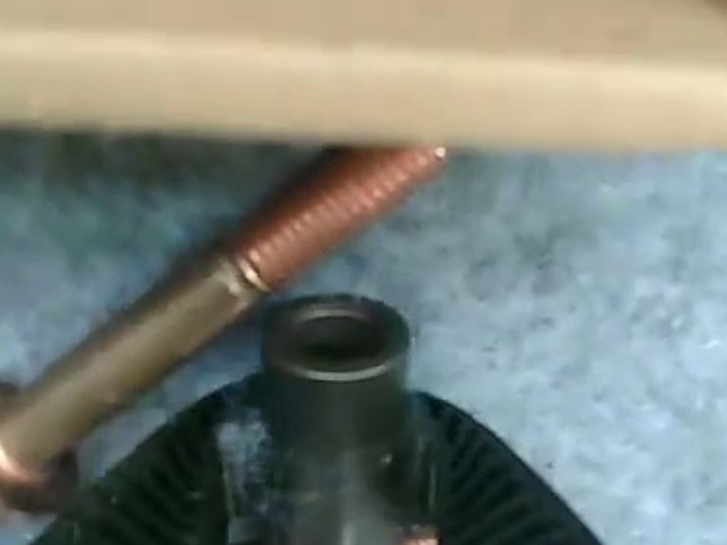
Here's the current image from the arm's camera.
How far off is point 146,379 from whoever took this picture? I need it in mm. 104 mm.
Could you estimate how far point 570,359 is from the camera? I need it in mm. Point 570,359 sits about 118 mm away.
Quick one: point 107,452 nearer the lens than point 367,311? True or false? False
